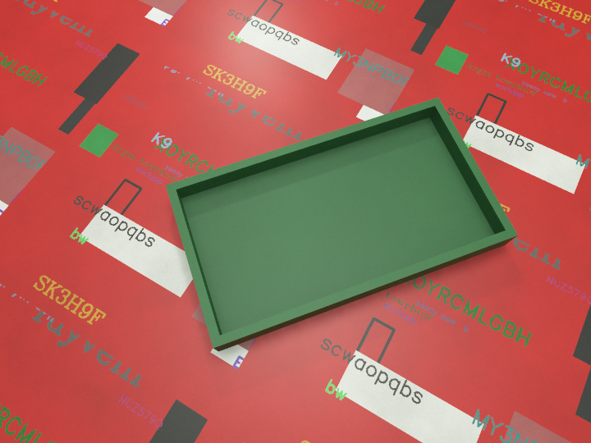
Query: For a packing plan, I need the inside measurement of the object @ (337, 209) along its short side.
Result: roughly 4 inches
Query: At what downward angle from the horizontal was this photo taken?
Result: roughly 69°
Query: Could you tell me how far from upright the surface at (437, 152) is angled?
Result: roughly 90°
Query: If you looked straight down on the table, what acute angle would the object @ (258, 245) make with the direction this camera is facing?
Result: roughly 70°
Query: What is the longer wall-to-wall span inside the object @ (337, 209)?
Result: roughly 8 inches
